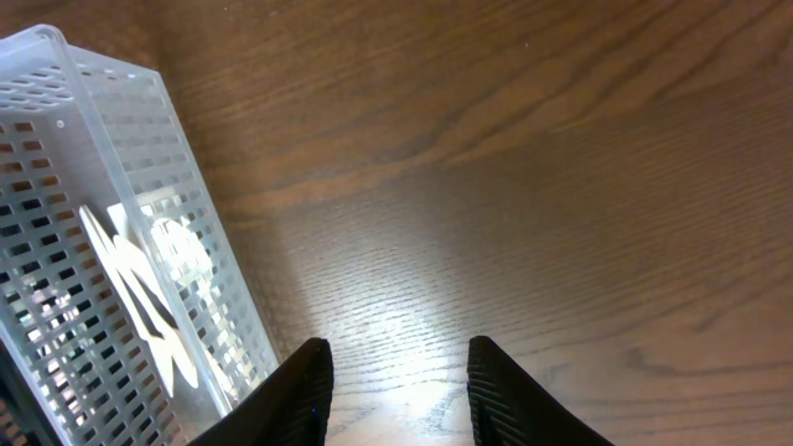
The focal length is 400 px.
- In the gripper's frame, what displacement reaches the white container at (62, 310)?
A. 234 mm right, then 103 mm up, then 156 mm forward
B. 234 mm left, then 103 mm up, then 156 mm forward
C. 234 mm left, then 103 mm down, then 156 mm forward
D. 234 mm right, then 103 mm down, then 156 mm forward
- C. 234 mm left, then 103 mm down, then 156 mm forward
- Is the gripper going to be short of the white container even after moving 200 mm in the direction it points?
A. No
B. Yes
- A. No
